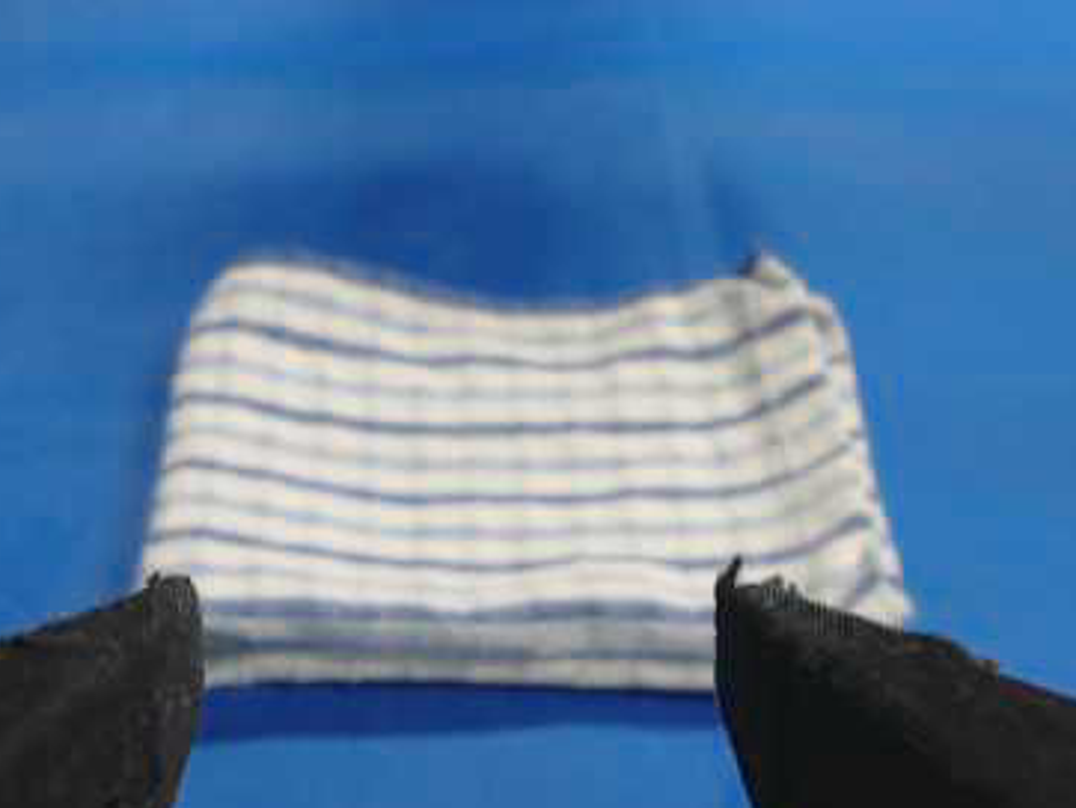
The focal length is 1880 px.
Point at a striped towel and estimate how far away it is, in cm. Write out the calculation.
Location: (417, 482)
Edge pixels: (161, 477), (871, 473)
Apparent size = sqrt((871 - 161)^2 + (477 - 473)^2) = 710 px
Actual size ≈ 17.6 cm
Depth = focal length * actual size / apparent size = 1880 * 17.6 / 710 = 46.6 cm
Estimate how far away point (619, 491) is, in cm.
47.4
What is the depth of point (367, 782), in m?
0.423
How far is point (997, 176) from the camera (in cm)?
59.9
